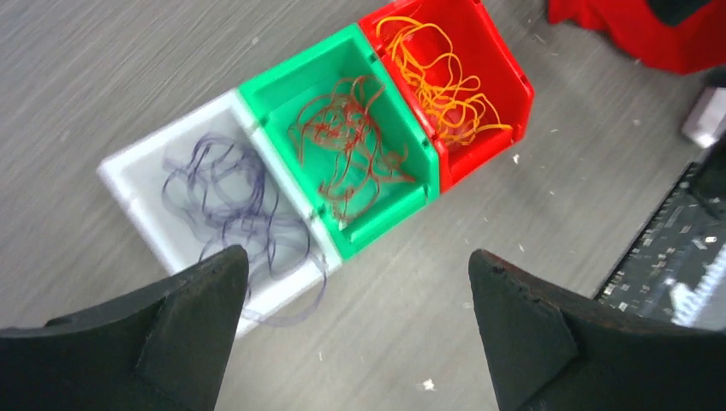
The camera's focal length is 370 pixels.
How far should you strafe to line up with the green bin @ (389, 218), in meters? 0.028 meters to the right
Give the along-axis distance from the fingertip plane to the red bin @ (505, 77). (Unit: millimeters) About 252 millimeters
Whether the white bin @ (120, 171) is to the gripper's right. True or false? False
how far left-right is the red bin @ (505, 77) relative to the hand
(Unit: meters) 0.145 meters to the right
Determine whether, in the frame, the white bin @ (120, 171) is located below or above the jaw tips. Above
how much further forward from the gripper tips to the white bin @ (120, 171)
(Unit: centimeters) About 12.2 centimeters
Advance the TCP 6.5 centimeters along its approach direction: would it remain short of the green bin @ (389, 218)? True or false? True
